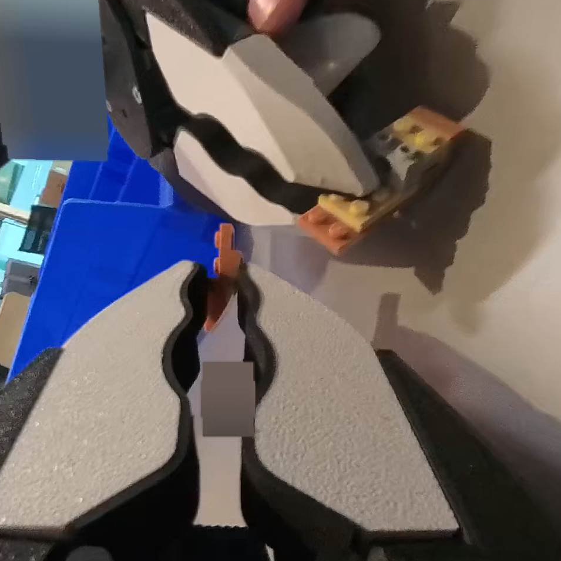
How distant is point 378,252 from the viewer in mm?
173

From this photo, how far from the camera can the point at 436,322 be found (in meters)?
0.142

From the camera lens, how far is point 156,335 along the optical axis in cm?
9.4

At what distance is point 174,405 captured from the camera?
7.8 centimetres

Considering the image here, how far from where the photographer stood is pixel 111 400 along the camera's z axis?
0.253 ft

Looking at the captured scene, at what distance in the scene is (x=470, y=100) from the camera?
0.159 m

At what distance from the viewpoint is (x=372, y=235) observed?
0.588ft

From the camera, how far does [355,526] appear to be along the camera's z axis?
0.063m

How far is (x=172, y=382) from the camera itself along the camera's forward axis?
0.083 metres
